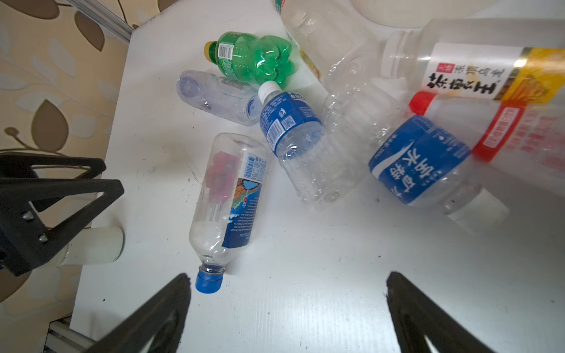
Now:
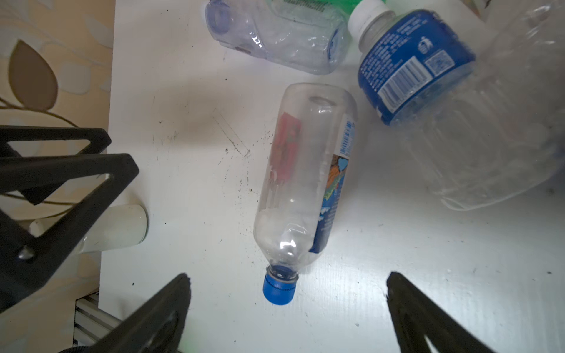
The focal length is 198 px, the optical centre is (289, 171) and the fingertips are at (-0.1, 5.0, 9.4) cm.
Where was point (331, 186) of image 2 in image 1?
[238, 199]
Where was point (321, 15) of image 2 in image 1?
[240, 91]
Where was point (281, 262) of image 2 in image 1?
[209, 260]
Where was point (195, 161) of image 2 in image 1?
[166, 189]
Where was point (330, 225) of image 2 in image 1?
[243, 229]
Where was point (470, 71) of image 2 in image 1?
[306, 127]
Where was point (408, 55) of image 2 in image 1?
[275, 118]
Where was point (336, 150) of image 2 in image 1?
[240, 174]
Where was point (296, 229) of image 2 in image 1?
[214, 230]
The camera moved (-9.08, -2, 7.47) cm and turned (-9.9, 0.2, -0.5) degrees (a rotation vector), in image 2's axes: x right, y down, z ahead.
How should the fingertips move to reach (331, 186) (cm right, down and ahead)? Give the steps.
Match in image 1: (238, 199)
Lens distortion: small
Without the rotation = (238, 199) rotated by (9.9, -0.2, 0.5) degrees = (238, 164)
Shift in x = 238 - 331 = -93 px
Pixels from centre = 238 - 289 = -51 px
Depth = (focal length × move right - pixels from centre × move ahead) / shift = (198 × (-9.08) - (-51) × 7.47) / (-93) = (-1797.84 - (-380.97)) / (-93) = -1416.87 / (-93) = 15.2 cm
Right of the camera = (x - centre x) × depth / focal length = (331 - 289) × 15.2 / 198 = 3.2 cm
Down from the camera = (y - centre y) × depth / focal length = (186 - 171) × 15.2 / 198 = 1.2 cm
From the fingertips = (right, down, depth) - fingertips = (3.2, 1.2, 15.2) - (-0.1, 5.0, 9.4) = (3.3, -3.8, 5.8) cm
Between the fingers? no
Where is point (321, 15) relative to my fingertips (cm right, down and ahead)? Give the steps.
Match in image 1: (240, 91)
Lens distortion: small
Without the rotation = (240, 91) rotated by (9.9, -0.2, 0.5) degrees = (236, 47)
Shift in x = 236 - 321 = -85 px
Pixels from centre = 236 - 289 = -53 px
Depth = (focal length × move right - pixels from centre × move ahead) / shift = (198 × (-9.08) - (-53) × 7.47) / (-85) = (-1797.84 - (-395.91)) / (-85) = -1401.93 / (-85) = 16.5 cm
Right of the camera ≈ 2.7 cm
Down from the camera ≈ -12.2 cm
From the fingertips = (right, down, depth) - fingertips = (2.7, -12.2, 16.5) - (-0.1, 5.0, 9.4) = (2.8, -17.2, 7.1) cm
Between the fingers? no
